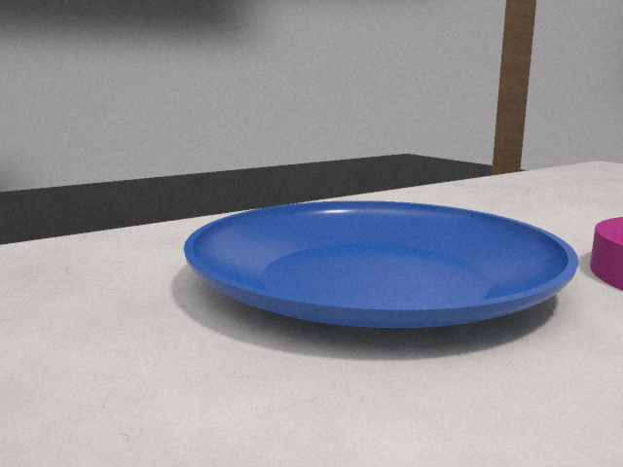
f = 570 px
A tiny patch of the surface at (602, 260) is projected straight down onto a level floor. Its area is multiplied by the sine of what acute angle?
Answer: ~0°
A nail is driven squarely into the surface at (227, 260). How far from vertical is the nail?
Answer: ~24°
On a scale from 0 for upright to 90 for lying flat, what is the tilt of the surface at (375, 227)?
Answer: ~66°
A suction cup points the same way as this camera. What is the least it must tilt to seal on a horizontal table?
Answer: ~75°
